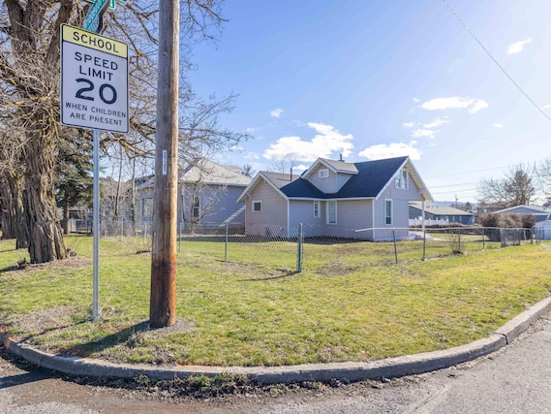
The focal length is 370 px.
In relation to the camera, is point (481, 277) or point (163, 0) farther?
point (481, 277)

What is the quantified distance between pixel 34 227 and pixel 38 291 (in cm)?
368

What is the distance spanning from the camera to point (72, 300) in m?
6.32

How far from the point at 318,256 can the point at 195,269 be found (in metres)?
5.29

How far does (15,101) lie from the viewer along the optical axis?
24.3 ft

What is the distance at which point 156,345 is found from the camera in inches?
167

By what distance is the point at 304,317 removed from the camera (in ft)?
17.5

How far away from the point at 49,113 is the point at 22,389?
6.83 metres

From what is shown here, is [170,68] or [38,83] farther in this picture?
[38,83]

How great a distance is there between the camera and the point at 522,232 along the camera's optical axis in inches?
866

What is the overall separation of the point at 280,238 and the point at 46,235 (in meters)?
14.4

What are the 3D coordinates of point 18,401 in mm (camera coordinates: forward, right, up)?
(3365, -2279, -1732)

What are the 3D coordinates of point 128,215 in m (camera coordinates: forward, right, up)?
(33.97, -13.32, -0.80)

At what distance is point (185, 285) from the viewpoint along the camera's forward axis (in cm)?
755

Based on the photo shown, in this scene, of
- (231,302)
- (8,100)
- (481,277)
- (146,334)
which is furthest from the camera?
(481,277)

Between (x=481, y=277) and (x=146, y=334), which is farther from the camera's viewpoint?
(x=481, y=277)

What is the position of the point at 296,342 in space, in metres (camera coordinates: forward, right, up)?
(4.34, 0.25, -1.60)

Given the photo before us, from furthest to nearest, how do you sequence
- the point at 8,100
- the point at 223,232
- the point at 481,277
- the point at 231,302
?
the point at 223,232
the point at 481,277
the point at 8,100
the point at 231,302

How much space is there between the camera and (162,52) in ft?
16.1

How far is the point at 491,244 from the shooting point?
19.2 m

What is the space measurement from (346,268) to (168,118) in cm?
703

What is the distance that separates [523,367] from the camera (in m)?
4.02

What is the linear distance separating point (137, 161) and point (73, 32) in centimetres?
650
